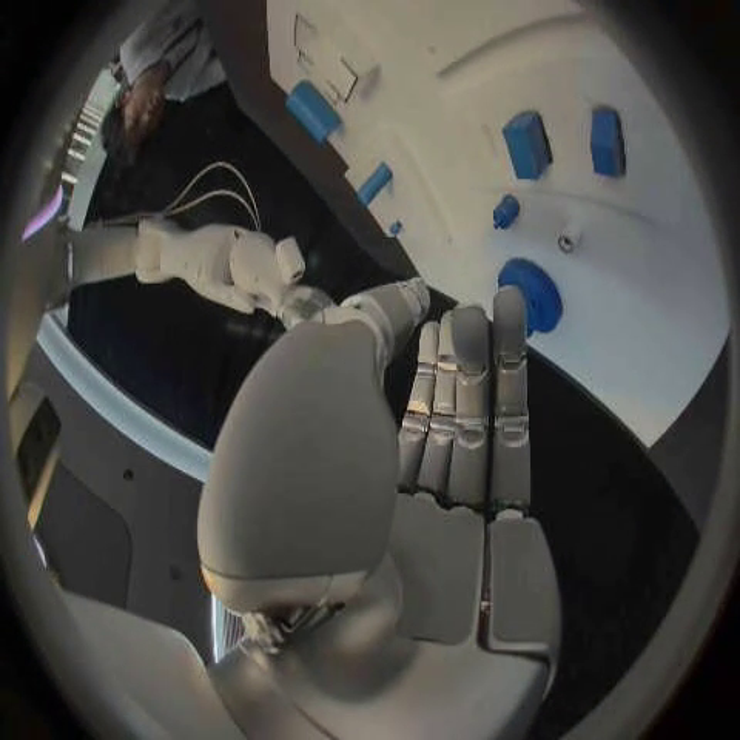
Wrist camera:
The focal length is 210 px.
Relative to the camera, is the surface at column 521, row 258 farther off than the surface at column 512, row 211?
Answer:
yes
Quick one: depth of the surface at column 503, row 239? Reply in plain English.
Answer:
Around 13.7 centimetres.
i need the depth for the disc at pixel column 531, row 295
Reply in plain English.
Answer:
13.2 centimetres, roughly.
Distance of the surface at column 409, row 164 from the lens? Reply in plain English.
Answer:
Somewhere near 15.6 centimetres.
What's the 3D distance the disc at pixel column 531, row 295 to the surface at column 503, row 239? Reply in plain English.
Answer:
It comes to 4.2 centimetres.
